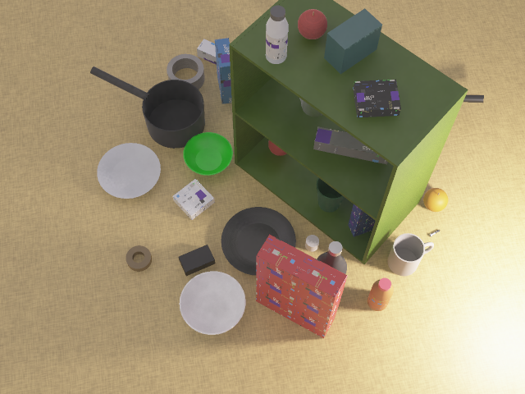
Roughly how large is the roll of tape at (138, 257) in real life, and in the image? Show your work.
True size ≈ 6.8 cm
Edge pixels: (138, 245), (138, 271)
Size in pixels = 271 - 245 = 26 px
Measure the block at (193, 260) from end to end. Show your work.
True size ≈ 8.2 cm
Edge pixels: (182, 266), (211, 253)
Size in pixels = √((211 - 182)² + (266 - 253)²) = 32 px
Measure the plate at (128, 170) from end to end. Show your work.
True size ≈ 17.3 cm
Edge pixels: (97, 170), (160, 170)
Size in pixels = 160 - 97 = 63 px
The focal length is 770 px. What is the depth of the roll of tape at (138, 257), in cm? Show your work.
Depth = focal length × true size / size in pixels = 770 × 6.8 / 26 = 201.4 cm
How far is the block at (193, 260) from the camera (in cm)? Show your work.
Depth = focal length × true size / size in pixels = 770 × 8.2 / 32 = 197.3 cm
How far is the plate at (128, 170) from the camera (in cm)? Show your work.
Depth = focal length × true size / size in pixels = 770 × 17.3 / 63 = 211.4 cm
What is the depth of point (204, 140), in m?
2.15
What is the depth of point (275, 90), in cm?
192.3
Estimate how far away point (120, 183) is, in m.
2.10
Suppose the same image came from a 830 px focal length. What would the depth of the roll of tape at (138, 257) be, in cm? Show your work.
Depth = focal length × true size / size in pixels = 830 × 6.8 / 26 = 217.1 cm
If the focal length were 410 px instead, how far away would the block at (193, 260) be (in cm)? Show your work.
Depth = focal length × true size / size in pixels = 410 × 8.2 / 32 = 105.1 cm
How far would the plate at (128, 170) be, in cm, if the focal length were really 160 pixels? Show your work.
Depth = focal length × true size / size in pixels = 160 × 17.3 / 63 = 43.9 cm
